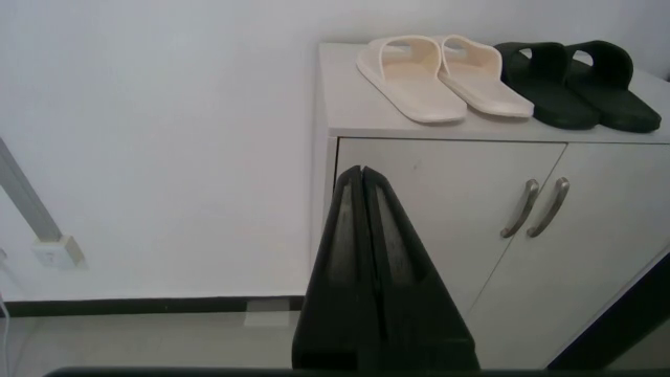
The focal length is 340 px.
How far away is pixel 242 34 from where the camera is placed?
54.8cm

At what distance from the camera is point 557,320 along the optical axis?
638 mm

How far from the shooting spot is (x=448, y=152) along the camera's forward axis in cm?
36.1

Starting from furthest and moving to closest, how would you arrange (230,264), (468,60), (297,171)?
1. (230,264)
2. (297,171)
3. (468,60)

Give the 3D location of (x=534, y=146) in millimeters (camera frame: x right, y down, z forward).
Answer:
(221, -52, 372)

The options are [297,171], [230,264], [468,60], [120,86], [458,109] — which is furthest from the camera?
[230,264]

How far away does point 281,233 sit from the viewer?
0.813m

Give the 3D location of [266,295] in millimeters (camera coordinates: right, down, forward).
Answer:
(-190, 288, 961)

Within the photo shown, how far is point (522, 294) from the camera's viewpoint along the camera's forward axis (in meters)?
0.566

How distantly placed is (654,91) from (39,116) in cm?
99.7

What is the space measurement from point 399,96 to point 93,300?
969 mm

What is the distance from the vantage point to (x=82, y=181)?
681mm

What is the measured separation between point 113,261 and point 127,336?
0.233m

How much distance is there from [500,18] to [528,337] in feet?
1.983

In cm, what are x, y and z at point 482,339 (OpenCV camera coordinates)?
(29.1, 28.7, 66.4)

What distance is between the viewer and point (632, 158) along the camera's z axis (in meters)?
0.400

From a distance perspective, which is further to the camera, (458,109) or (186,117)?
(186,117)

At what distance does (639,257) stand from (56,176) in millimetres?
1050

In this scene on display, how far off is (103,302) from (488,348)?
3.145ft

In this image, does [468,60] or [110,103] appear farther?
[110,103]

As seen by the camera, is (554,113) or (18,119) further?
(18,119)

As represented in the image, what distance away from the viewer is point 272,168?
700 millimetres

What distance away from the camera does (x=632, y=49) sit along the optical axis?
2.083 ft
